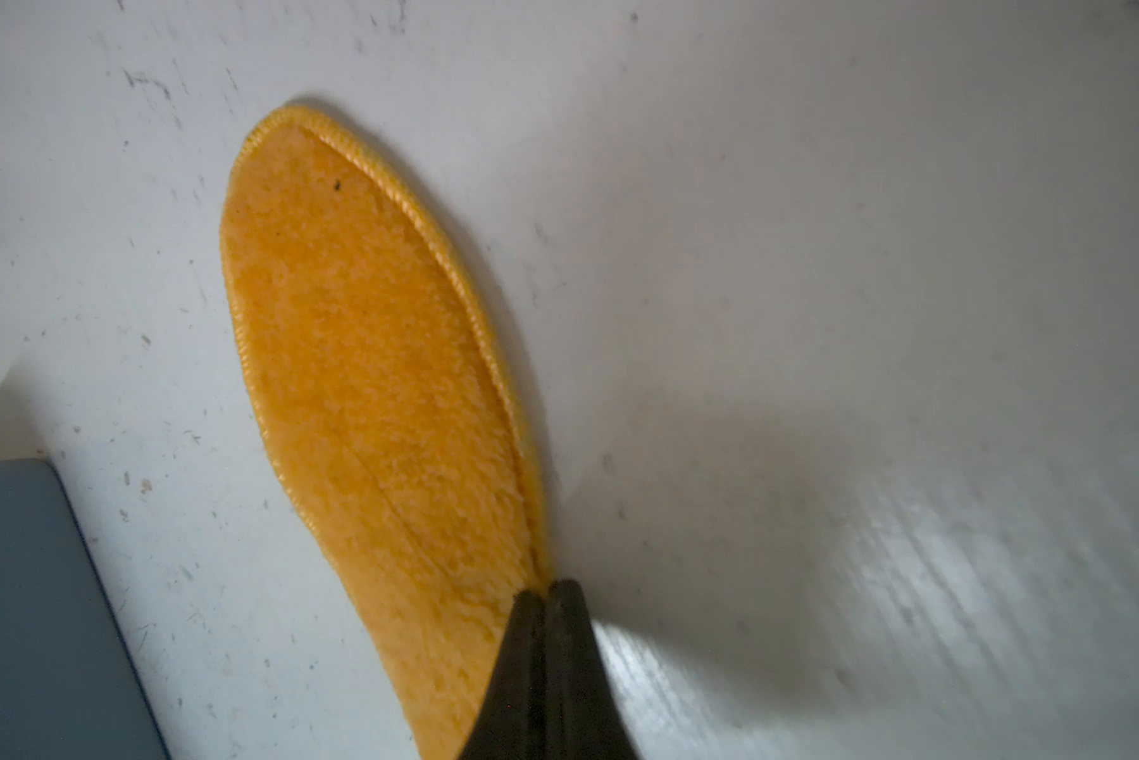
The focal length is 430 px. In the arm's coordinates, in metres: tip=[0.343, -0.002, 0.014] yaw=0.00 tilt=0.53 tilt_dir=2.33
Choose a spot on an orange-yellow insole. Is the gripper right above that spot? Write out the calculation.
Orange-yellow insole: at (386, 405)
Where the gripper would land: (552, 600)
Gap right in the image ~ -0.038 m
Gap up in the image ~ 0.042 m
Image right, in the arm's axes = (cos(yaw), sin(yaw)) = (cos(0.00), sin(0.00)) = (1.000, 0.000)
Image up, in the arm's axes = (-sin(yaw), cos(yaw)) = (0.000, 1.000)
Move = gap right * image right + gap up * image up = -0.038 * (1.000, 0.000) + 0.042 * (0.000, 1.000) = (-0.038, 0.042) m
New position = tip + move = (0.343, -0.002) + (-0.038, 0.042) = (0.305, 0.040) m
Distance to move = sqrt((-0.038)**2 + 0.042**2) = 0.057 m
Lined up (within 0.02 m)? 0.057 >= 0.02, so no
